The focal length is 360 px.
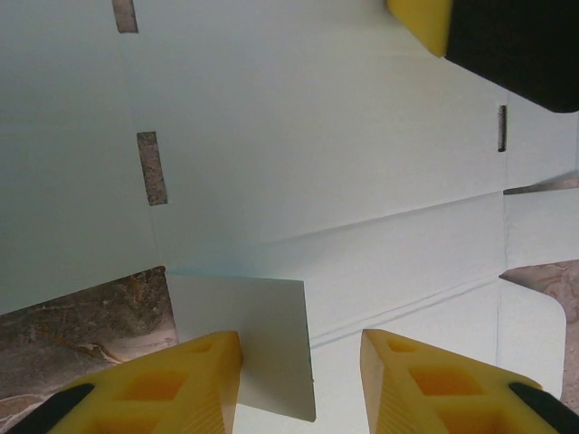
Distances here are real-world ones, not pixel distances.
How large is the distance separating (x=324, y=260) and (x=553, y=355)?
0.17 meters

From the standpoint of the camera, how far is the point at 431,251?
151mm

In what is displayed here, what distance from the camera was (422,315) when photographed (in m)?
0.15

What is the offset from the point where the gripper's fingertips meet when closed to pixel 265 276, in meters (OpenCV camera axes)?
(-0.011, -0.015, 0.026)

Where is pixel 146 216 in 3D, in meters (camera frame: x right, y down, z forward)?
(-0.042, 0.000, 0.101)

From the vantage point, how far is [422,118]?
13.9cm

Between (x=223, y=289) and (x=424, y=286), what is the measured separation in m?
0.09

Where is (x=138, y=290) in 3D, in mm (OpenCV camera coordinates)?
(-45, 21, 103)

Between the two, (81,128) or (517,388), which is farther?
(81,128)

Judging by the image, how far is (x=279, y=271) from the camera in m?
0.12

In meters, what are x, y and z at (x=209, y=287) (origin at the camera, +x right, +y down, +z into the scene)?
(-0.024, 0.020, 0.100)

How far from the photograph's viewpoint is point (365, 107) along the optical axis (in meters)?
0.13

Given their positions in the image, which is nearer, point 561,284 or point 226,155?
point 226,155

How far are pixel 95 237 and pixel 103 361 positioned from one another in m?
0.04

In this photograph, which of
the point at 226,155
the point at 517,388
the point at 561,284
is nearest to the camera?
the point at 517,388

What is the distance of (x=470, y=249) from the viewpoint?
16.2 cm

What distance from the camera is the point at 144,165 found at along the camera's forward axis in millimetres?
99

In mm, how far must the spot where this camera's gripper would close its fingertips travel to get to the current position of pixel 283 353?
5

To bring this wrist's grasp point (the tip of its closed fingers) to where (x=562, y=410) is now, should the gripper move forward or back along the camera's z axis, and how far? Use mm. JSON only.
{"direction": "back", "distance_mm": 37}

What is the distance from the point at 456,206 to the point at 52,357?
0.15 meters

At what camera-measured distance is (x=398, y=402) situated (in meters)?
0.06

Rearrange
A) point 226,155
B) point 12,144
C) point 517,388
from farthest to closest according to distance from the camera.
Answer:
point 226,155 > point 12,144 > point 517,388

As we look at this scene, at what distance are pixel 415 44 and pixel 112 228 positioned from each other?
4.83 inches

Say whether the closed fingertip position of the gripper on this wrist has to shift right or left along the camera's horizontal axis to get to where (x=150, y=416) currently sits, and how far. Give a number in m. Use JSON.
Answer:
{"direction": "left", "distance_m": 0.025}

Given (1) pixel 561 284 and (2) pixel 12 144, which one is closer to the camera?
(2) pixel 12 144

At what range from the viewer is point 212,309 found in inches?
3.96

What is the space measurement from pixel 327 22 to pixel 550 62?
0.215 feet
